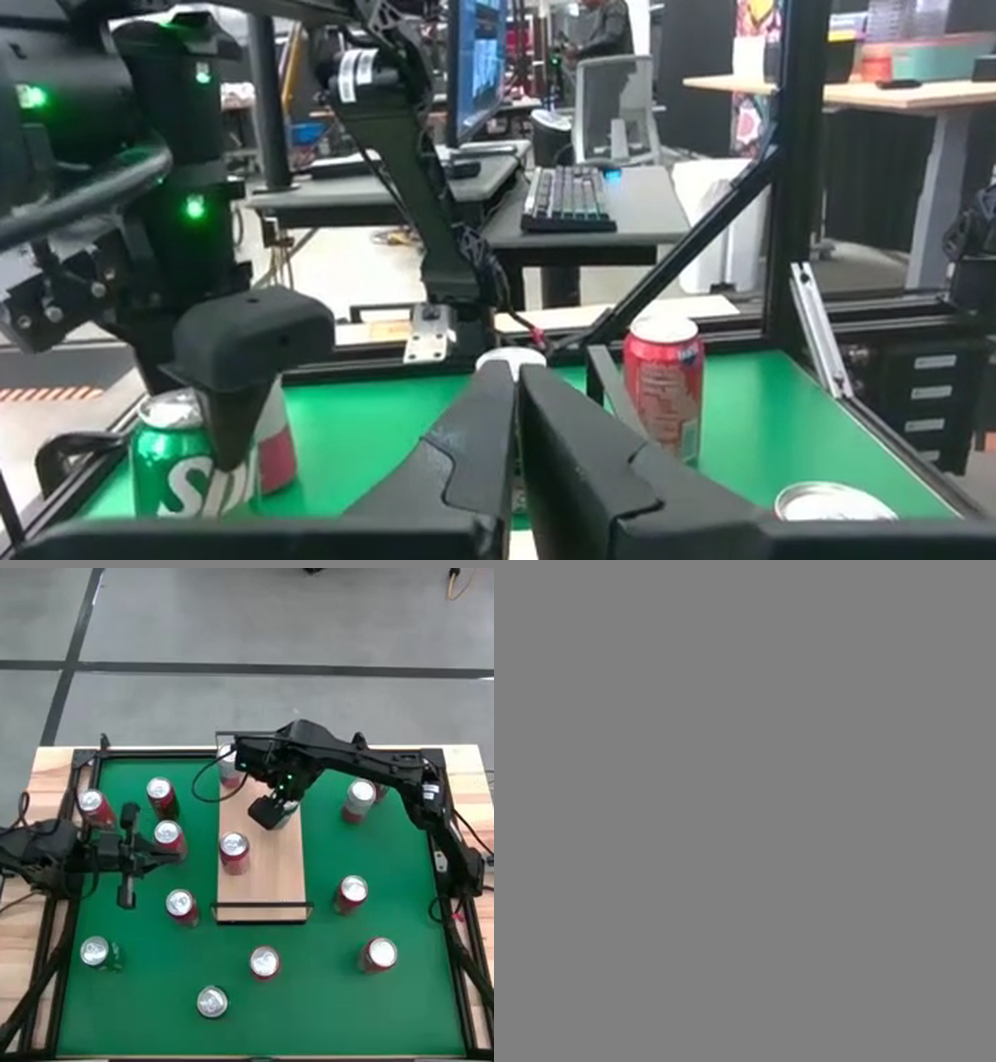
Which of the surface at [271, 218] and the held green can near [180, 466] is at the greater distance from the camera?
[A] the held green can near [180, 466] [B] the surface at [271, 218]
[B] the surface at [271, 218]
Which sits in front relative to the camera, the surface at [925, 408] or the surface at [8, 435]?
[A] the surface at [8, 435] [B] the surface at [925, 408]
[B] the surface at [925, 408]
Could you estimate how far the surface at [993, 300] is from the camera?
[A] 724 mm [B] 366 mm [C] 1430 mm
[A] 724 mm
